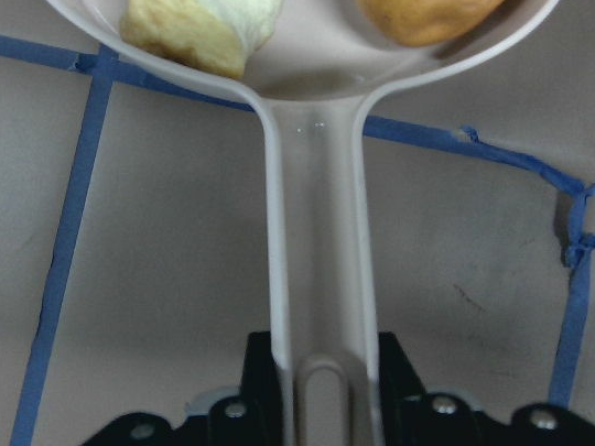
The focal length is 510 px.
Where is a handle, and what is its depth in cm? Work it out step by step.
Location: (324, 313)
Opposite edges: (270, 275), (370, 270)
Span in the image = √((370 − 270)² + (275 − 270)²) = 100 px
True span ≈ 2.9 cm
Depth = focal length × true span ÷ span in the image = 510 × 2.9 ÷ 100 = 14.8 cm
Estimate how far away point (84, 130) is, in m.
0.242
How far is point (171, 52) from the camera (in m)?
0.207
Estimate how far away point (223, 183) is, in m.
0.239
